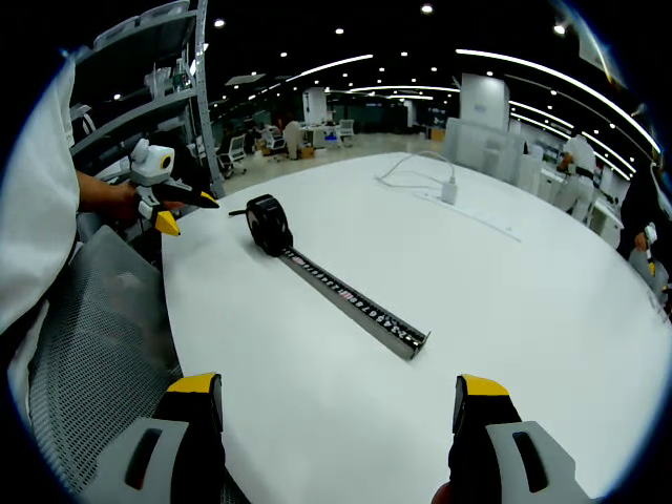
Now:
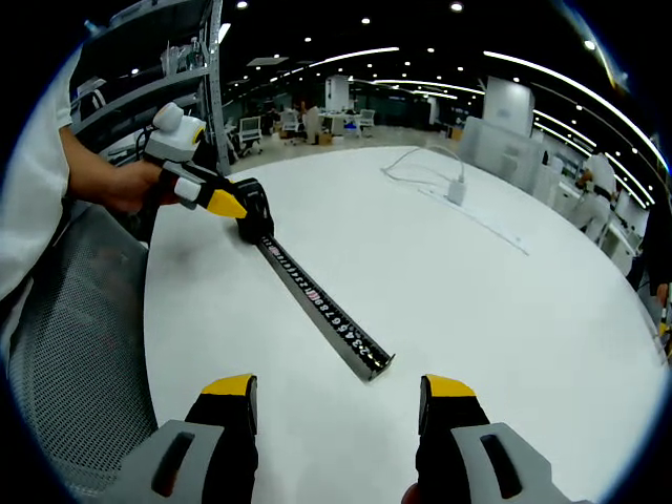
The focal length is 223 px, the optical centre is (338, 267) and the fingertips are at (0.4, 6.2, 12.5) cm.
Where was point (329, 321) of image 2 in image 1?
[367, 315]
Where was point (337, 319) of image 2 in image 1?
[373, 312]
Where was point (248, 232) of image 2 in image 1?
[270, 246]
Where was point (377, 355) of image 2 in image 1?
[414, 336]
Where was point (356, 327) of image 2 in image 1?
[391, 316]
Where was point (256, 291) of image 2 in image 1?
[288, 298]
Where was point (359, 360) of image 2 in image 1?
[400, 343]
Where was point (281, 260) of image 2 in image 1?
[308, 268]
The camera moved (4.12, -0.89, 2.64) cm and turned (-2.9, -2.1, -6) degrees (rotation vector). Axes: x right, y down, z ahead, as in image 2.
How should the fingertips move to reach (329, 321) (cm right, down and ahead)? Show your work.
In image 1: (367, 315)
Lens distortion: small
Without the rotation = (367, 315) rotated by (2.9, 2.1, 6) degrees = (370, 307)
Parallax in x = 370 - 329 = 41 px
Pixels from centre = 370 - 338 = 32 px
Depth = (focal length * move right - pixels from centre * move ahead) / parallax = (223 * 4.12 - 32 * 2.64) / 41 = (918.76 - 84.48) / 41 = 834.28 / 41 = 20.3 cm
Right of the camera ~ -0.9 cm
Down from the camera ~ 5.1 cm
From the fingertips = (right, down, depth) - fingertips = (-0.9, 5.1, 20.3) - (0.4, 6.2, 12.5) = (-1.3, -1.1, 7.8) cm
Between the fingers? no
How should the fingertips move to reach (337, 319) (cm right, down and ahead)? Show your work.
In image 1: (373, 312)
Lens distortion: small
Without the rotation = (373, 312) rotated by (2.9, 2.1, 6) degrees = (377, 304)
Parallax in x = 377 - 337 = 40 px
Pixels from centre = 377 - 338 = 39 px
Depth = (focal length * move right - pixels from centre * move ahead) / parallax = (223 * 4.12 - 39 * 2.64) / 40 = (918.76 - 102.96) / 40 = 815.8 / 40 = 20.4 cm
Right of the camera = (x - centre x) * depth / focal length = (337 - 338) * 20.4 / 223 = -0.1 cm
Down from the camera = (y - centre y) * depth / focal length = (319 - 267) * 20.4 / 223 = 4.8 cm
From the fingertips = (right, down, depth) - fingertips = (-0.1, 4.8, 20.4) - (0.4, 6.2, 12.5) = (-0.5, -1.4, 7.9) cm
Between the fingers? no
